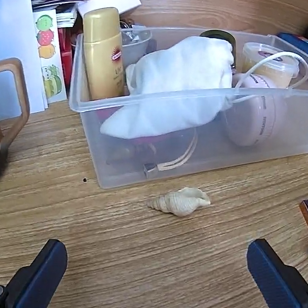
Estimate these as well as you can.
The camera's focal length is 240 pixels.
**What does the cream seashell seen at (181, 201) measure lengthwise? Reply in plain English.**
The maximum extent of the cream seashell seen at (181, 201) is roughly 35 millimeters.

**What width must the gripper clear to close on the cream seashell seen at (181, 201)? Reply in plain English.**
In reality, the cream seashell seen at (181, 201) is 17 millimeters wide.

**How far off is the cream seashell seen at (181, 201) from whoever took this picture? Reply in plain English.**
The cream seashell seen at (181, 201) lies at roughly 148 millimeters from the camera.

